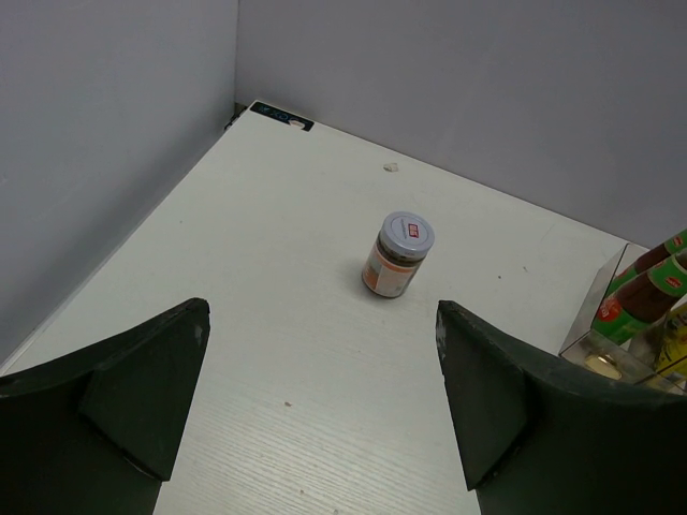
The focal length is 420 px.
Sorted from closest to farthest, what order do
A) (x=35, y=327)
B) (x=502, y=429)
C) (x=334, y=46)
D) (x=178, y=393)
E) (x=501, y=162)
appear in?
1. (x=502, y=429)
2. (x=178, y=393)
3. (x=35, y=327)
4. (x=334, y=46)
5. (x=501, y=162)

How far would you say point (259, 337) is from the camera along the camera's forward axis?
0.460 meters

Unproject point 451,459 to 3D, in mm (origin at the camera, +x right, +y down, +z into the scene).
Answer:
(116, 199, 421)

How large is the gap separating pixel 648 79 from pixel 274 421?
0.641 m

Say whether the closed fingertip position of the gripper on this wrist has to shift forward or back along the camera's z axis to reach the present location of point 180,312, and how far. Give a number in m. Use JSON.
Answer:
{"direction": "back", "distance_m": 0.022}

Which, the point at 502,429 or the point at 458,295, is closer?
the point at 502,429

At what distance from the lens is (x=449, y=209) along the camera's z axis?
0.672 metres

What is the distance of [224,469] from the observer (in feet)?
1.217

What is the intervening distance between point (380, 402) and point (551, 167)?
1.608ft

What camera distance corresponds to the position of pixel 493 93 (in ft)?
2.057

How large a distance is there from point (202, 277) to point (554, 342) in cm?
45.4

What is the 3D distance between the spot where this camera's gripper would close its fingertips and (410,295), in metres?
0.409

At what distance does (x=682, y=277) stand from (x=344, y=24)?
54.1cm

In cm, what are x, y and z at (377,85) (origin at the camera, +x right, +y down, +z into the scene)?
(6.6, -28.1, 66.9)

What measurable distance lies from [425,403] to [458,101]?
1.502 feet

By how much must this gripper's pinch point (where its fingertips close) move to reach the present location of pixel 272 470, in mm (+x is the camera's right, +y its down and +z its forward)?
(-52, 172, 230)

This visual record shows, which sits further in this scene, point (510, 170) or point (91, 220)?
point (510, 170)

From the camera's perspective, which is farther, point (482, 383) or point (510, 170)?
point (510, 170)

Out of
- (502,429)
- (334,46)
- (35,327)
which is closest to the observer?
(502,429)

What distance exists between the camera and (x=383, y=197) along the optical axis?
25.83 inches

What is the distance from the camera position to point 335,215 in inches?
23.91

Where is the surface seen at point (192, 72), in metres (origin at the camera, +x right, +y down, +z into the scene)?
(-0.199, -0.263, 0.582)

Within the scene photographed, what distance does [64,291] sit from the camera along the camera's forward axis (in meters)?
0.478

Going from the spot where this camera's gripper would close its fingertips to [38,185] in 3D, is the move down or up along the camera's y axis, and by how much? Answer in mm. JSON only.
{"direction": "up", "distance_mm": 88}

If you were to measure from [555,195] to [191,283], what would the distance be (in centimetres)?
60.3

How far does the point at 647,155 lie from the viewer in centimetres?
62.4

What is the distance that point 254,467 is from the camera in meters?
0.377
